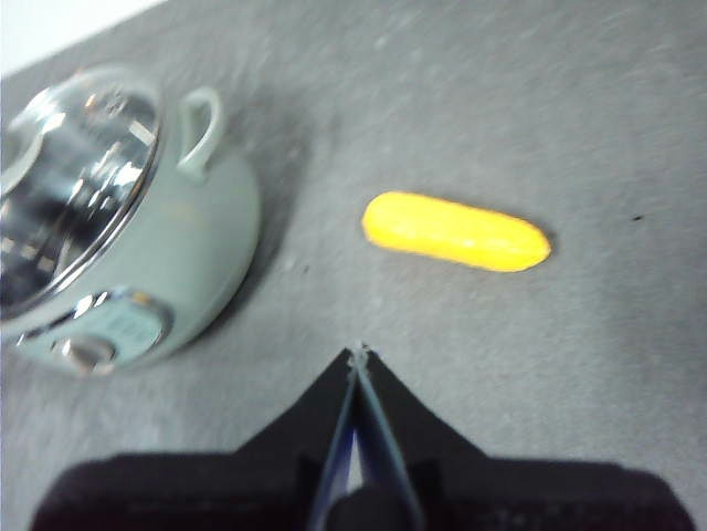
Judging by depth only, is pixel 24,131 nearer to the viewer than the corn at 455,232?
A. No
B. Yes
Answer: A.
